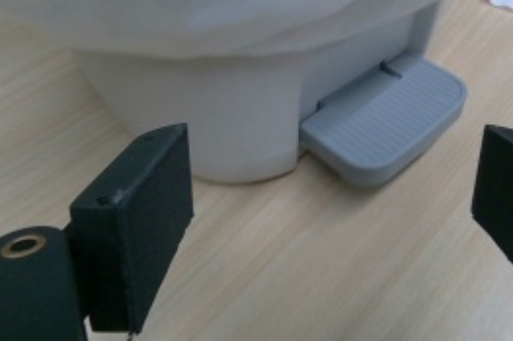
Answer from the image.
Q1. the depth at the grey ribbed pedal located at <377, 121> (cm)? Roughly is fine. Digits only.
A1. 17

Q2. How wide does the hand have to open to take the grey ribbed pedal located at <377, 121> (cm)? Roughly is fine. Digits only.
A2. 4

